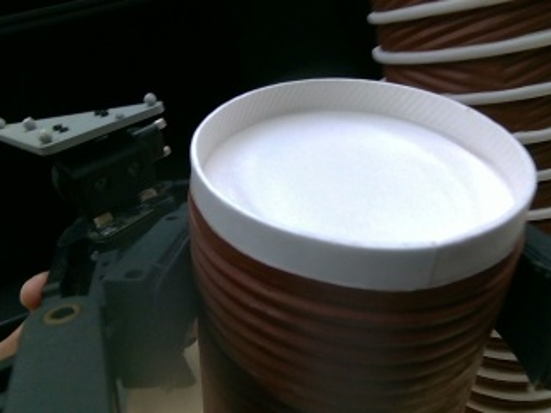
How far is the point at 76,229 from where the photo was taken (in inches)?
8.19

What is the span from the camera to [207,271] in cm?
7.0

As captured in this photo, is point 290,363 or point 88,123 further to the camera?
point 88,123

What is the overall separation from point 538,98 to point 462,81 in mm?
23

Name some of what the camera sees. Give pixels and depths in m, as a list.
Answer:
- cup (360, 214): 0.068 m

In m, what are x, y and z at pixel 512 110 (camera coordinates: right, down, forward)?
(0.075, -0.030, 0.113)

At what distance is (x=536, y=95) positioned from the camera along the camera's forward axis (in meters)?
0.108

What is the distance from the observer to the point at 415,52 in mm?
125

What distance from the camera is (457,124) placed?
0.084m

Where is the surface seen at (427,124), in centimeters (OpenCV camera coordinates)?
(3.7, -2.0, 8.9)

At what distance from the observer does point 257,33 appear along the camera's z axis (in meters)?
1.175

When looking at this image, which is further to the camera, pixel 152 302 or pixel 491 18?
pixel 491 18

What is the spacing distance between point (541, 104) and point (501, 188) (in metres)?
0.060

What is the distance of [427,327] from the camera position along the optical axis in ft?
0.196

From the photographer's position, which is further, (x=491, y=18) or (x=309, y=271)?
(x=491, y=18)

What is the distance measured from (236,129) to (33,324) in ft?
0.173

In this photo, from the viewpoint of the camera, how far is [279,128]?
0.292ft
